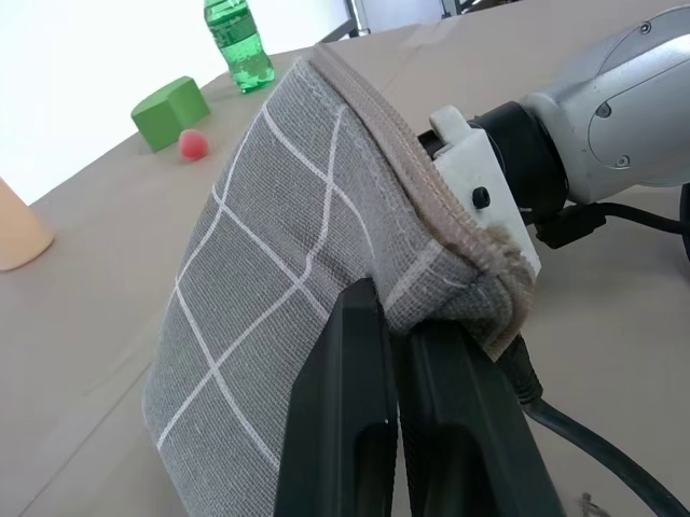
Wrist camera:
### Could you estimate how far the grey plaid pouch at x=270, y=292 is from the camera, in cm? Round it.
It's 12 cm away.

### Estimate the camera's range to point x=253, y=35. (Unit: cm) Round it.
58 cm from the camera.

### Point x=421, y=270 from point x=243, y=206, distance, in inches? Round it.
3 in or so.

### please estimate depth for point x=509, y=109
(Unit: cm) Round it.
I'd estimate 16 cm.

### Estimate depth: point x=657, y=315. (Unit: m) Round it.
0.16 m.

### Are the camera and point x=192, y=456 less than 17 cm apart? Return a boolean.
True

